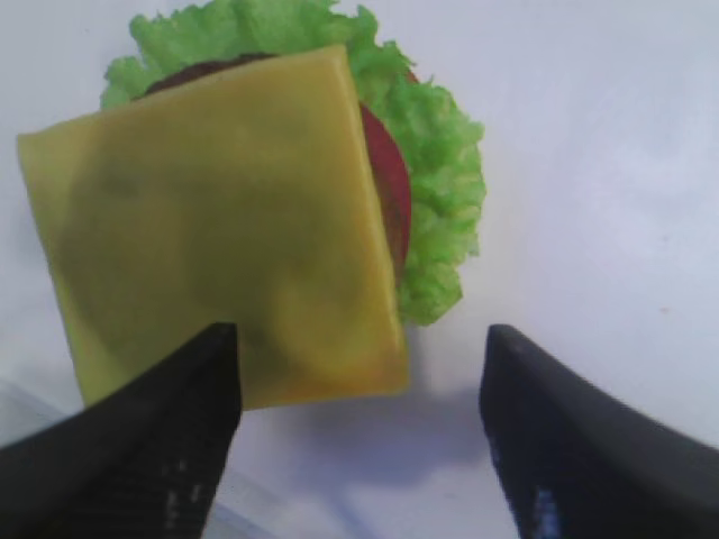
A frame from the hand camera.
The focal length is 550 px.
Looking at a see-through print of this image from the printed side, is the red slice at x=392, y=191 to the right or left of the dark patty at x=203, y=70?
Answer:
right
Suppose a camera move to centre the dark patty at x=203, y=70 is too small. Which side of centre will the dark patty at x=203, y=70 still be on, right or left?
Answer:
left
